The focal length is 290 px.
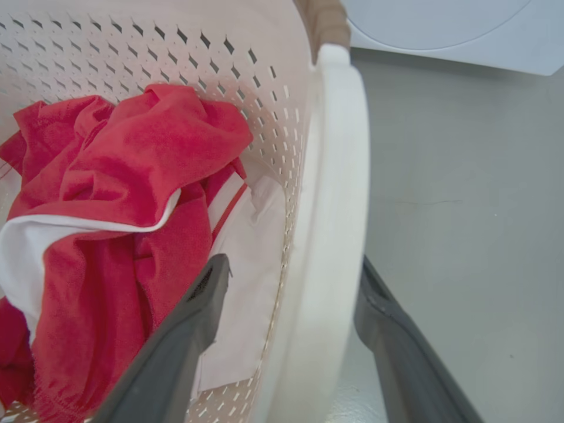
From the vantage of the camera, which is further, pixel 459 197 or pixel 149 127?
pixel 459 197

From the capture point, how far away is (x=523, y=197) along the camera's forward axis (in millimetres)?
200

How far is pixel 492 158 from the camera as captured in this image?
207mm

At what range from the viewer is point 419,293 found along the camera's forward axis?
0.20 m

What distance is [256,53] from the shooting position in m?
0.12

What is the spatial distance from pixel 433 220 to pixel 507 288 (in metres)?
0.07

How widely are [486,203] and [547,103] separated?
0.305 ft

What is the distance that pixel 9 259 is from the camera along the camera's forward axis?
0.373ft

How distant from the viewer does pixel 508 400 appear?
0.581 feet

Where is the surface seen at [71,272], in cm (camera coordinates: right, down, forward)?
(-8.6, 2.5, 11.6)

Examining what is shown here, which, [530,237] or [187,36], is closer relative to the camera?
[187,36]

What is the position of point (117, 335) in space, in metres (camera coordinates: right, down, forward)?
(-0.072, 0.054, 0.124)

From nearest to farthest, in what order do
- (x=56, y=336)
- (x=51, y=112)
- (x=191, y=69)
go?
(x=56, y=336)
(x=191, y=69)
(x=51, y=112)

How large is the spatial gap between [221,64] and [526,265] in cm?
23.0

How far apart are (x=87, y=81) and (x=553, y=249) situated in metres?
0.32

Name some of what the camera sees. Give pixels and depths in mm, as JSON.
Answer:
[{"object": "washer", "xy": [470, 29], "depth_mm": 152}]

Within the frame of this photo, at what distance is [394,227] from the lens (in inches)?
8.04

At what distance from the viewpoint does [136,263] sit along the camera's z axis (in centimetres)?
13.1
